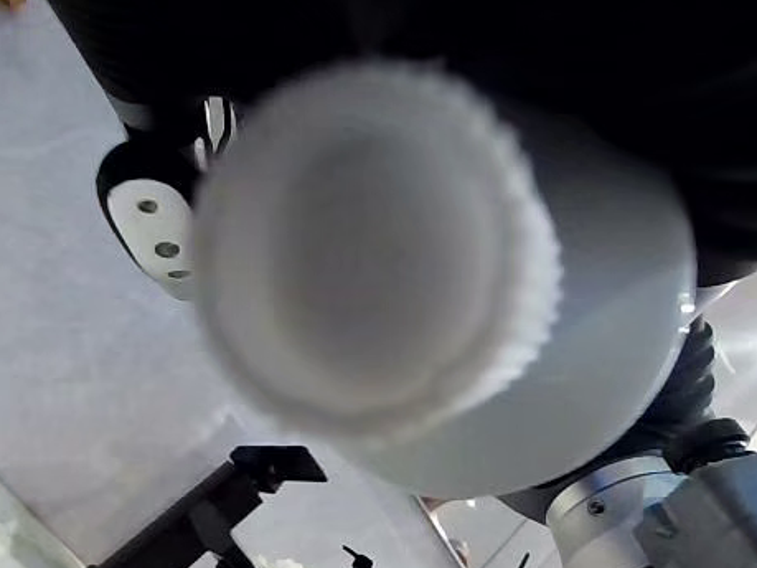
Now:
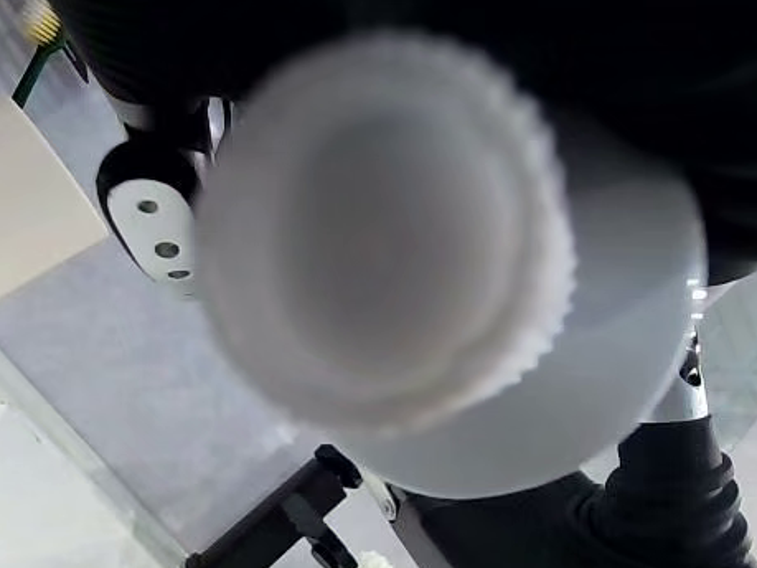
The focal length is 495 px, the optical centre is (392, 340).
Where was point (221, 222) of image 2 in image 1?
on the gripper
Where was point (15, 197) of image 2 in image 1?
out of view
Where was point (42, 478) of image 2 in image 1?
out of view
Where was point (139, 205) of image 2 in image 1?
on the gripper
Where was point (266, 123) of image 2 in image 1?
on the gripper
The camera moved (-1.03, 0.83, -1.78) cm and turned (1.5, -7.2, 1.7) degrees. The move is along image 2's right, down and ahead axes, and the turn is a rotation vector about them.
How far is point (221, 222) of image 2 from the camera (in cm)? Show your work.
Match in image 1: it moves with the camera, so can't triangulate
Depth ≈ 6.1 cm
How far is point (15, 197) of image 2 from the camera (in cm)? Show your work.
Match in image 1: out of view, so can't triangulate
Depth ≈ 21.2 cm
